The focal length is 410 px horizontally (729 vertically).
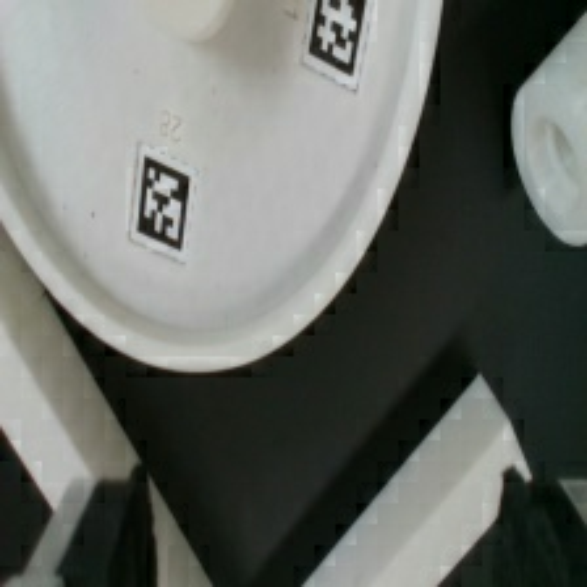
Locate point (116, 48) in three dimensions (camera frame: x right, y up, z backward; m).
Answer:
(-0.076, 0.057, -0.175)

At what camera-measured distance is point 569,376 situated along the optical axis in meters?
0.21

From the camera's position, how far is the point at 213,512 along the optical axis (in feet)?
0.71

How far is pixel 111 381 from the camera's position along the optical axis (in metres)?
0.20

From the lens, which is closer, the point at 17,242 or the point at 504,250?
the point at 17,242

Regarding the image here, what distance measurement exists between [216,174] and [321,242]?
0.166 feet

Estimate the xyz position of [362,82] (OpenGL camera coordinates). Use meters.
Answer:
(0.029, 0.051, -0.181)

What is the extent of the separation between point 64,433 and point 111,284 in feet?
0.14

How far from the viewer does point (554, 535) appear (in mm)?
70

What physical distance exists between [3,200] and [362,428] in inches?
6.78

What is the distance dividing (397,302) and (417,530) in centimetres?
6.0

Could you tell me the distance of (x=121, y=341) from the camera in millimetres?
194

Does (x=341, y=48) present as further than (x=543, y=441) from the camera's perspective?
No

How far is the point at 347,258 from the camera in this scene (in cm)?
19.3

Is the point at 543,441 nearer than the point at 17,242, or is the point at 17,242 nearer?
the point at 17,242

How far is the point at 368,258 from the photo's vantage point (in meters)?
0.20

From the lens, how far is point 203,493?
0.701 ft

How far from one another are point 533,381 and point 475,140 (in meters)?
0.08

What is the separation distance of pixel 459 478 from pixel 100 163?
0.18 m

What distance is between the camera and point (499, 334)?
0.683 feet

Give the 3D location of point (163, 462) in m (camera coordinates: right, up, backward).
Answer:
(-0.068, -0.049, -0.210)
